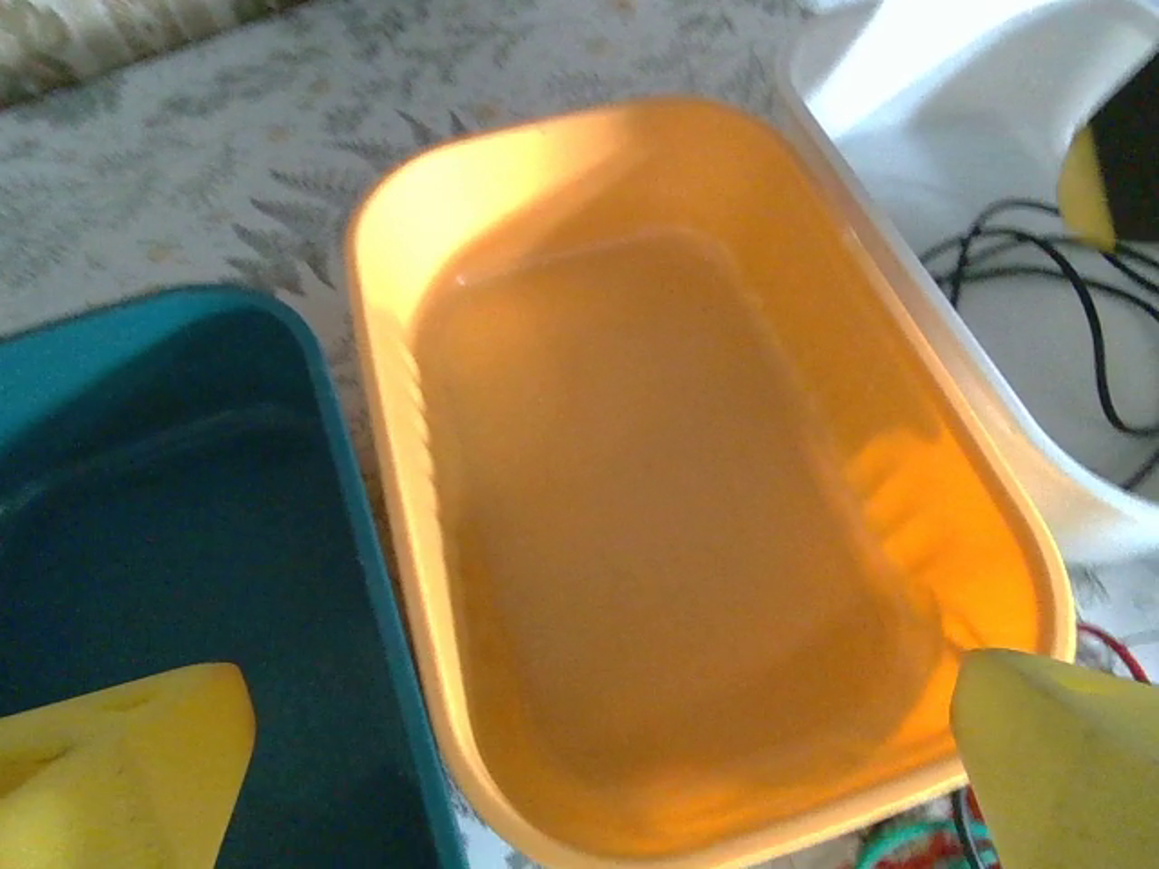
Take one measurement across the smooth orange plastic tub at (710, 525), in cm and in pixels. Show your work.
True span ≈ 16.1 cm
Opposite edges: (397, 554), (964, 412)
Span in pixels = sqrt((964 - 397)^2 + (554 - 412)^2) = 585 px
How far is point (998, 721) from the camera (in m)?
0.084
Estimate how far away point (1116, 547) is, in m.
0.215
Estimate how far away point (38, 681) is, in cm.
23.2
